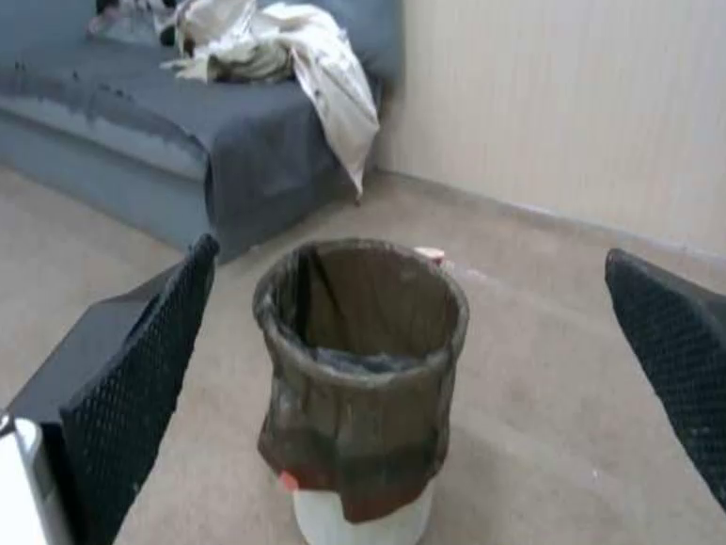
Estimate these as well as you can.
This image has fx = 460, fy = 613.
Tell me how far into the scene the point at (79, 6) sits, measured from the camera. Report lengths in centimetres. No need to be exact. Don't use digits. One hundred eighty-four centimetres
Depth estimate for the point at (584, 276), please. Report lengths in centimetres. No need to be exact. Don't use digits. One hundred eighteen centimetres
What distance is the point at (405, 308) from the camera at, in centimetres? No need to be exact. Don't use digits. Sixty-six centimetres
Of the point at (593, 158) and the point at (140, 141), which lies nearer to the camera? The point at (140, 141)
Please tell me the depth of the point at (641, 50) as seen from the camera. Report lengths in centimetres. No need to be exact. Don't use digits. One hundred twenty-two centimetres
